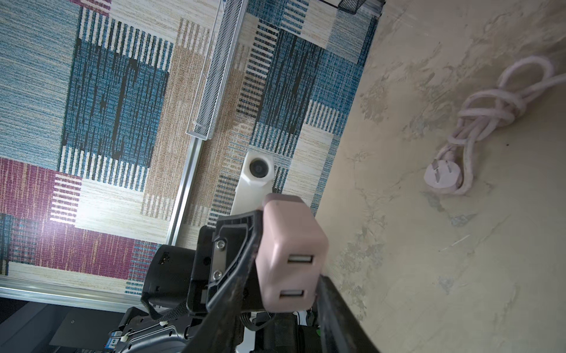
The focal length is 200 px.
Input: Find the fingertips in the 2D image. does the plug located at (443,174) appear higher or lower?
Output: higher
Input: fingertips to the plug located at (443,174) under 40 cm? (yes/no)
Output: yes
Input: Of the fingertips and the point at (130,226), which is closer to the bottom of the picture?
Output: the fingertips
